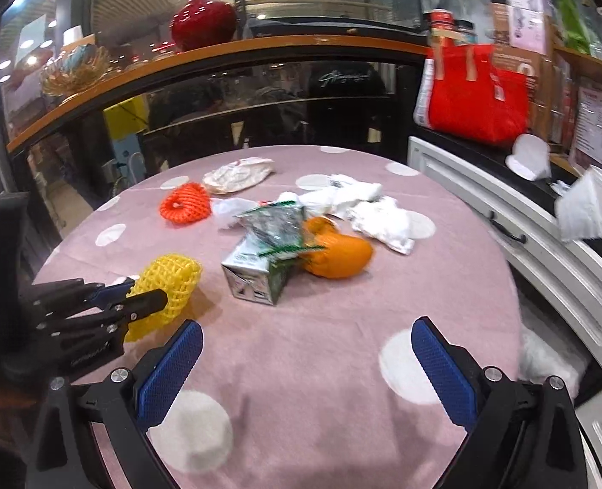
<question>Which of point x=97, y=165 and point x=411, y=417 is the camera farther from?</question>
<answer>point x=97, y=165</answer>
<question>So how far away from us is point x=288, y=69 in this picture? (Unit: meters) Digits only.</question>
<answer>1.094</answer>
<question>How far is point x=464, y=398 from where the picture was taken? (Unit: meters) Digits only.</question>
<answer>0.059</answer>
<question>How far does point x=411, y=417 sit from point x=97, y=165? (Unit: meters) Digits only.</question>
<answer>1.220</answer>
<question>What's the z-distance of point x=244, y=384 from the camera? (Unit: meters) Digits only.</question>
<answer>0.175</answer>
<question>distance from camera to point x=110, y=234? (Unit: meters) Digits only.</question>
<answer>0.377</answer>
